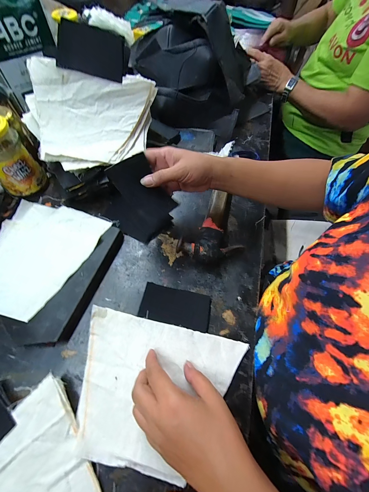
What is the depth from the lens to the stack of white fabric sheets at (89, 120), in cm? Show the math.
Opposite edges: (23, 115), (150, 115)
Physical span across the line of sight ~ 23.4 cm
Span in the image = 150 - 23 = 127 px
Focal length ~ 210 px
Distance from the camera = focal length * physical span / span in the image = 210 * 23.4 / 127 = 38.7 cm
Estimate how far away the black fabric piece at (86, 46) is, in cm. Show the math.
Opposite edges: (57, 41), (124, 59)
Physical span across the line of sight ~ 11.9 cm
Span in the image = sqrt((124 - 57)**2 + (59 - 41)**2) = 69 px
Distance from the camera = focal length * physical span / span in the image = 210 * 11.9 / 69 = 36.2 cm
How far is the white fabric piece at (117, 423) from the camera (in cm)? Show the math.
Opposite edges: (91, 310), (247, 350)
Physical span across the line of sight ~ 21.1 cm
Span in the image = sqrt((247 - 91)**2 + (350 - 310)**2) = 161 px
Distance from the camera = focal length * physical span / span in the image = 210 * 21.1 / 161 = 27.5 cm
